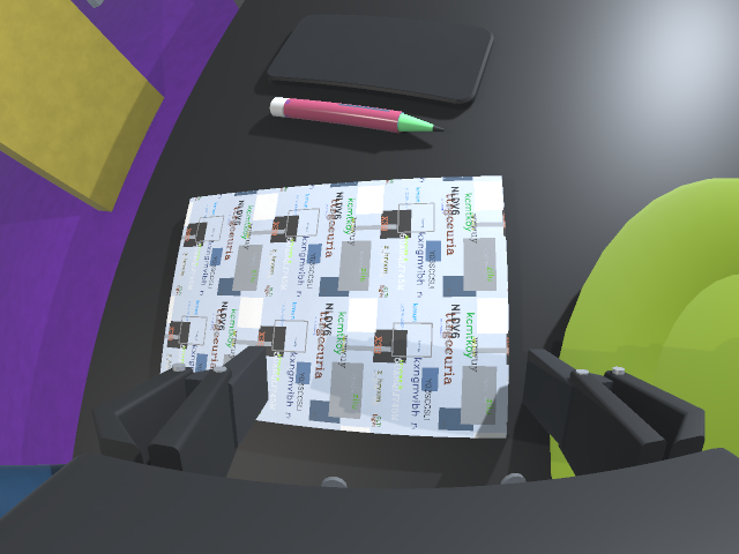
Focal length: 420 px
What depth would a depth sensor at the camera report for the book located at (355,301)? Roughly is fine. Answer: 0.20 m
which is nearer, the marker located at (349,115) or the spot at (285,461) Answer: the spot at (285,461)
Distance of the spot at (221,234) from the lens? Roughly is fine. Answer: 0.23 m
